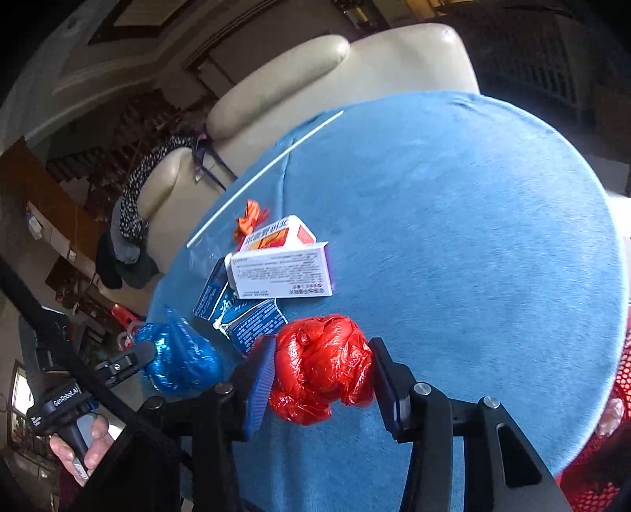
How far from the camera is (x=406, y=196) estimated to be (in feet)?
0.77

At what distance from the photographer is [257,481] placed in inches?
5.57

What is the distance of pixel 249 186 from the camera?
0.55 meters

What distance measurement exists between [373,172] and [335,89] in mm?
466

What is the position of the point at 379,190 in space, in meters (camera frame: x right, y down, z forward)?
(0.070, -0.102, 0.265)

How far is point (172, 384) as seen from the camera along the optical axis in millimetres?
164

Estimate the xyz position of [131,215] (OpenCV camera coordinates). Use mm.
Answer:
(-782, -258, 761)

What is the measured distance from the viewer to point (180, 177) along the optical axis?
0.75 m

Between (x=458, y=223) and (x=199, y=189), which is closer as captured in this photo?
(x=458, y=223)

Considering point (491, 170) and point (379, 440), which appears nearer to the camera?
point (379, 440)

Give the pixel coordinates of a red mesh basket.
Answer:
(615, 433)

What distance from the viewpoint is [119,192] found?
203.8 cm

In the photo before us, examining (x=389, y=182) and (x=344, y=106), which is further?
(x=344, y=106)

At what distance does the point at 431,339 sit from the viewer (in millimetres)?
146

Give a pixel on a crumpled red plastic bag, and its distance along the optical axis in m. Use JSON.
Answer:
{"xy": [322, 362], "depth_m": 0.102}

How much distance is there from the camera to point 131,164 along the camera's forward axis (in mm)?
2246

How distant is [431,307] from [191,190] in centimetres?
90.5

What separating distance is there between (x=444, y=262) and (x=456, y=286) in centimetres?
2.4

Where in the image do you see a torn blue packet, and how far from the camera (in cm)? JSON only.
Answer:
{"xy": [252, 319], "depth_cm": 21.1}

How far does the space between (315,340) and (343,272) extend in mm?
121
